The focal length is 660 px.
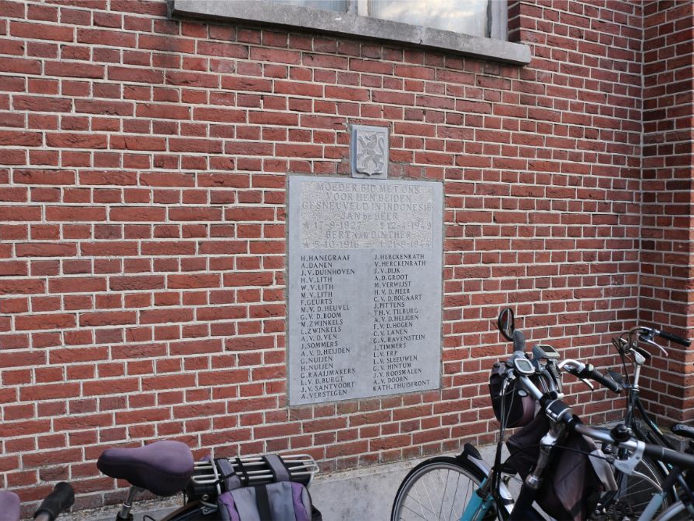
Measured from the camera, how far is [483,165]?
4.43 meters

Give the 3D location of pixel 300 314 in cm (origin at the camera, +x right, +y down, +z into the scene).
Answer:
(-27, 32, 389)

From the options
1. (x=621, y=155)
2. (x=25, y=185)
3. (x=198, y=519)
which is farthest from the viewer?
(x=621, y=155)

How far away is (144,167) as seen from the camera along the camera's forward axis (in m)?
3.51

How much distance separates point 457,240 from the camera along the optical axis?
14.3ft

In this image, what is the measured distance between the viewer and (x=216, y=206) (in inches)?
144

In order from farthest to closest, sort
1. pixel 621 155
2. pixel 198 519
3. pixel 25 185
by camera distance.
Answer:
pixel 621 155, pixel 25 185, pixel 198 519

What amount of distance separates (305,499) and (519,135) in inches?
115

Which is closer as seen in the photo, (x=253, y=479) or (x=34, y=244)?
(x=253, y=479)

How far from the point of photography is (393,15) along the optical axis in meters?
4.34

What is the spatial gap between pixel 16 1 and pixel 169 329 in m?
1.79

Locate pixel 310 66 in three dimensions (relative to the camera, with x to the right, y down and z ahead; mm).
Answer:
(-216, -1147, 3878)

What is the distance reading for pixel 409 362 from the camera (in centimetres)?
422

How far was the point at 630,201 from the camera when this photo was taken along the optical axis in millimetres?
5081

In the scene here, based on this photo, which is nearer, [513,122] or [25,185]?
[25,185]

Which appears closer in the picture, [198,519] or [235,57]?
[198,519]

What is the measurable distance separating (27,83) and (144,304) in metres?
1.24

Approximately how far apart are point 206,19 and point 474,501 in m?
2.86

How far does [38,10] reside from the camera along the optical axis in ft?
10.7

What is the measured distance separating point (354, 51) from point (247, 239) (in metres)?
1.32

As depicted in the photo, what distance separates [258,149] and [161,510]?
2.05 metres

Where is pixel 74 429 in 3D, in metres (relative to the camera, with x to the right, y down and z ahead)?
(-1.40, 0.87, 3.40)

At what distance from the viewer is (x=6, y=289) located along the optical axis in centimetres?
326
